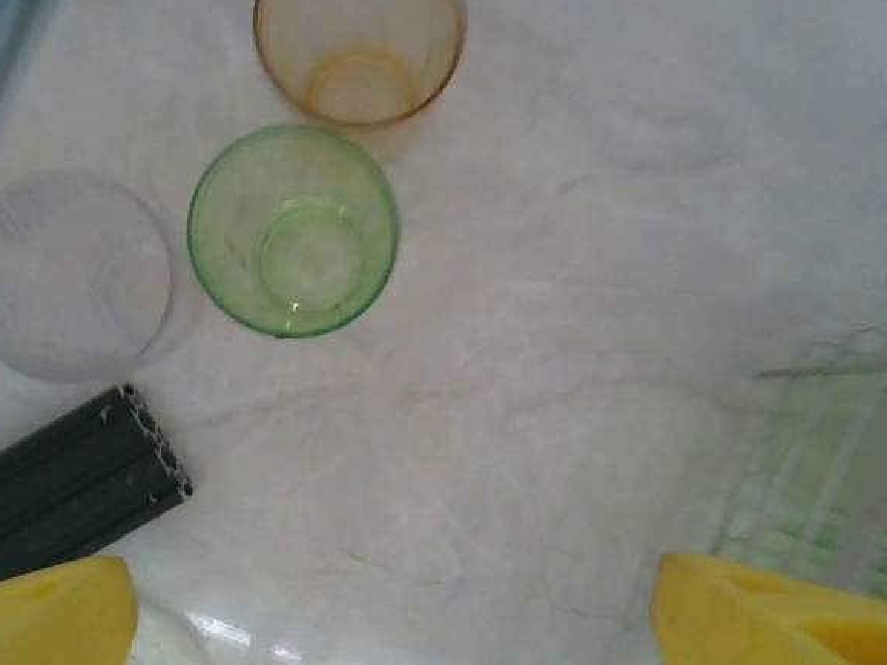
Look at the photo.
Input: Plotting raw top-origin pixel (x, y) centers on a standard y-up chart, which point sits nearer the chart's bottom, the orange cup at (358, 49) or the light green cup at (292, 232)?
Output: the orange cup
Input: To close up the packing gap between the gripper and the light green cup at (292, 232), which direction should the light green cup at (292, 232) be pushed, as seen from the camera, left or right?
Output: right
